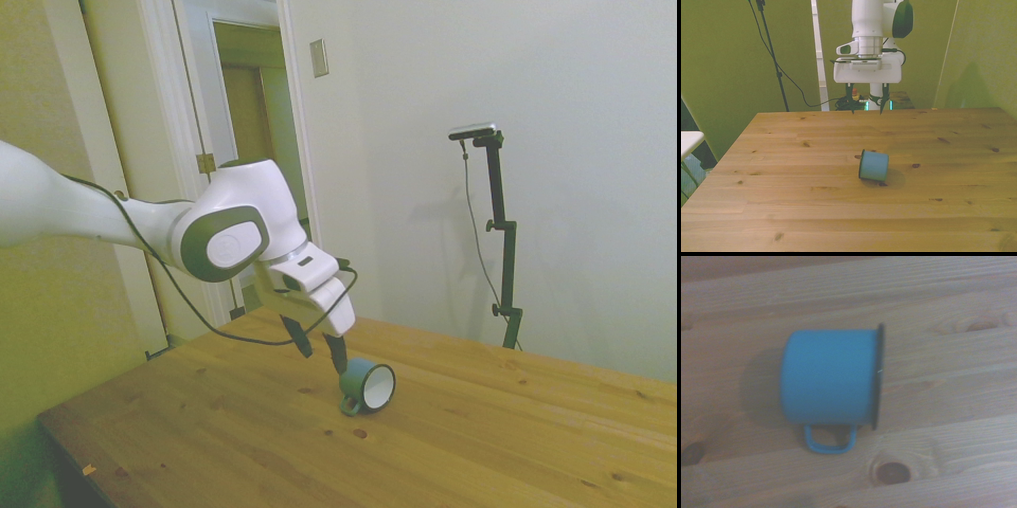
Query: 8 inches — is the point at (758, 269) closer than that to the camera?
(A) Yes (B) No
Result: B
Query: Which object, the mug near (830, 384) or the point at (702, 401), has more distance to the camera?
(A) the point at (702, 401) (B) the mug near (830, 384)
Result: A
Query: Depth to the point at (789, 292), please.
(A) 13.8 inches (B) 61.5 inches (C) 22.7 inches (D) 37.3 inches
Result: A
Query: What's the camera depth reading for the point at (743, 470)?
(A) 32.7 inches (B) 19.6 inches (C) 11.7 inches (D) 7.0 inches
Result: C
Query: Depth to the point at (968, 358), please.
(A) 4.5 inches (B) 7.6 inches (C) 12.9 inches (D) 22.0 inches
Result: C
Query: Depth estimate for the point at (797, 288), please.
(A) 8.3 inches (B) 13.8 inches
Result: B
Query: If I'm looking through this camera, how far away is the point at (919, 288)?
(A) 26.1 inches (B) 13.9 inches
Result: B
